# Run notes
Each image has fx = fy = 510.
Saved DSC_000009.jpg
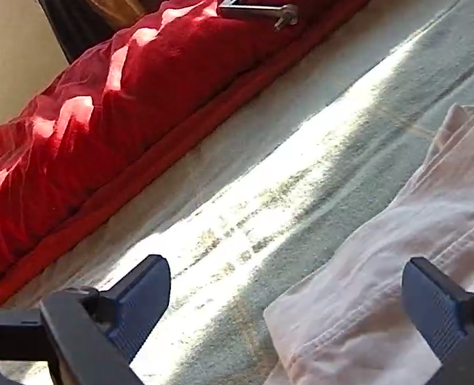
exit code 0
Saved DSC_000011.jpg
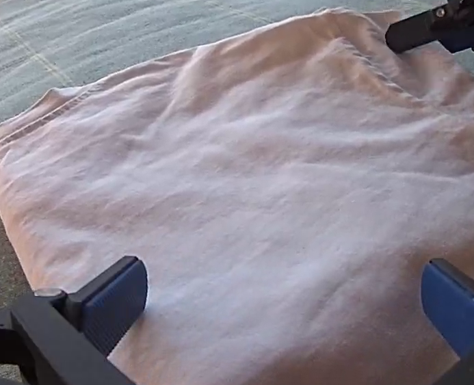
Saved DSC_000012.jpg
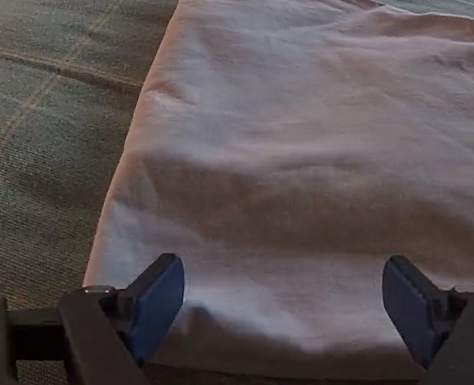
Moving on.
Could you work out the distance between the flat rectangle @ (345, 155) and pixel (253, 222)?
2 in
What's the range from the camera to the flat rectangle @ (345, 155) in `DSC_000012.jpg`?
8 in
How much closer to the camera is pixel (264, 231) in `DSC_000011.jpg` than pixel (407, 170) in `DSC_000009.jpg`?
3 in
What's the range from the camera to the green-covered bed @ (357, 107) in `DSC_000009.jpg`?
15 in
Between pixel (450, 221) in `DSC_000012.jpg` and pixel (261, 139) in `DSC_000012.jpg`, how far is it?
3 in
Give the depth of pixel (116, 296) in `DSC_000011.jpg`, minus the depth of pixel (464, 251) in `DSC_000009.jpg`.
-3 in
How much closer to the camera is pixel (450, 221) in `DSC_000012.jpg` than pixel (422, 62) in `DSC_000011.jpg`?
4 in
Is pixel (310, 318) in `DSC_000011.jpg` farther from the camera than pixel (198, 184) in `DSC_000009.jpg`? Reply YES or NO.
NO
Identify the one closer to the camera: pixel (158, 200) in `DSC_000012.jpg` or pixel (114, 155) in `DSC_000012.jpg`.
pixel (158, 200) in `DSC_000012.jpg`
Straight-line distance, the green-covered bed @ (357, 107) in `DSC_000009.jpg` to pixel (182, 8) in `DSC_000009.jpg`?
19 in
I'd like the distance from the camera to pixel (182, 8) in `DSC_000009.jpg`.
30 in
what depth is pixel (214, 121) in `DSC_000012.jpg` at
9 in
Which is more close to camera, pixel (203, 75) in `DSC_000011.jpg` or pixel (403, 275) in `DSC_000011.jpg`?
pixel (403, 275) in `DSC_000011.jpg`
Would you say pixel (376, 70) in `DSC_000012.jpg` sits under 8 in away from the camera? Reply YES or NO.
NO
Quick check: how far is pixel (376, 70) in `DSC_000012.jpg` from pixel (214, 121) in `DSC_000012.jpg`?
4 in
